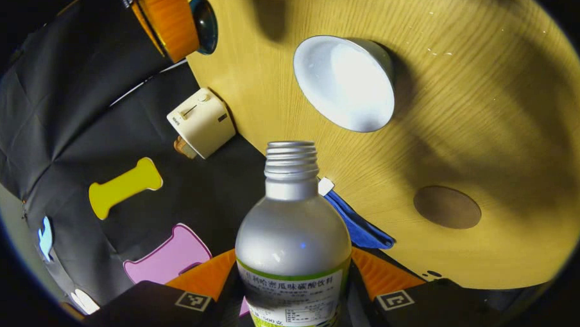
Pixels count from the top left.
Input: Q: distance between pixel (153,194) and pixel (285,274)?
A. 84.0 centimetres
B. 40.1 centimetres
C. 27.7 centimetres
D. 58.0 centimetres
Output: D
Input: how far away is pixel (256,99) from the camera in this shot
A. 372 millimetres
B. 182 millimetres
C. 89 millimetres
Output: A
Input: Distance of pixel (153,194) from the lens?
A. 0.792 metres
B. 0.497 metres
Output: B
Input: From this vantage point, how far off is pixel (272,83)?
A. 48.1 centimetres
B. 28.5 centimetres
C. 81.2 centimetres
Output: B
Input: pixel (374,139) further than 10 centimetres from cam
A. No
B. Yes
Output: B
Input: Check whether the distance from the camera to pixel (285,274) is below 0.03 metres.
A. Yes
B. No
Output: B
